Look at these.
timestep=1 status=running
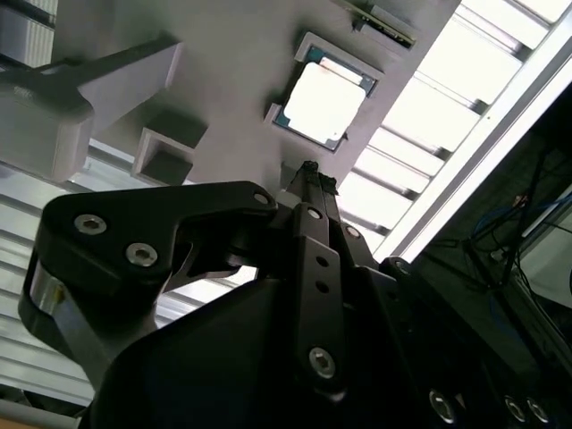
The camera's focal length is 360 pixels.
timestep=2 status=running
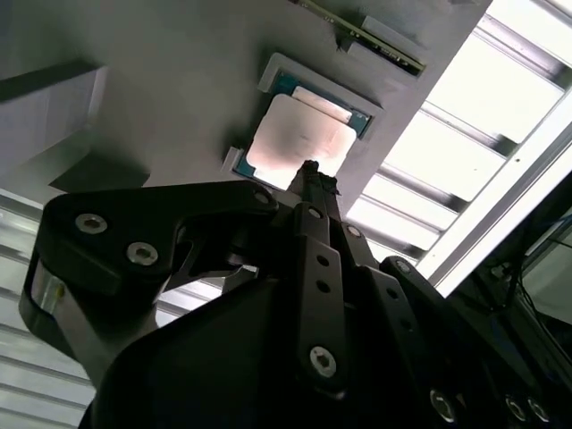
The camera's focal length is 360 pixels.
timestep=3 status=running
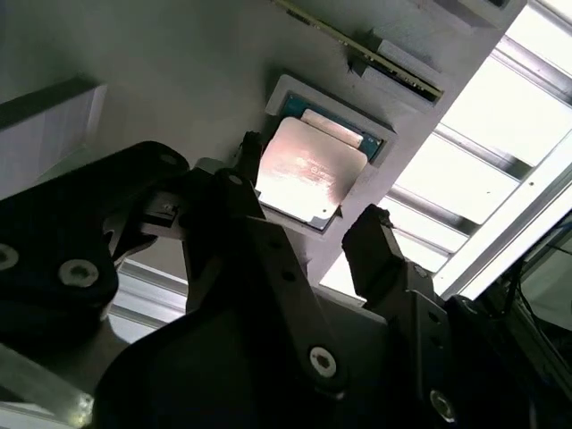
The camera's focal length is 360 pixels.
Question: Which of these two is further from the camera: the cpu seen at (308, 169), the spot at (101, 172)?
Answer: the cpu seen at (308, 169)

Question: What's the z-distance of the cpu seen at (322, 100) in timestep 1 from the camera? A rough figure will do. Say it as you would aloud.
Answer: two hundred twenty-six millimetres

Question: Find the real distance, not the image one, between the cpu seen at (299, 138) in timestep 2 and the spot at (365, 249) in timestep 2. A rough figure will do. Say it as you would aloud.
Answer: sixty-nine millimetres

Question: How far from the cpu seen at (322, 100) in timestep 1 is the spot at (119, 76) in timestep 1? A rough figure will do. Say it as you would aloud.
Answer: one hundred twenty-one millimetres

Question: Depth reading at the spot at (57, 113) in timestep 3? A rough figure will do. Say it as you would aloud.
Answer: one hundred thirty-one millimetres

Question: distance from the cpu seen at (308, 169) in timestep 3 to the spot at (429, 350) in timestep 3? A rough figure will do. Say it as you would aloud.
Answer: ninety-nine millimetres

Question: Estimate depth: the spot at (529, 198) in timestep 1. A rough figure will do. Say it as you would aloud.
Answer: one thousand sixty-one millimetres

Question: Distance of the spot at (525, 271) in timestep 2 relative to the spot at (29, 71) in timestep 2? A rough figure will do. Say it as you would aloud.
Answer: one thousand three hundred thirty-two millimetres

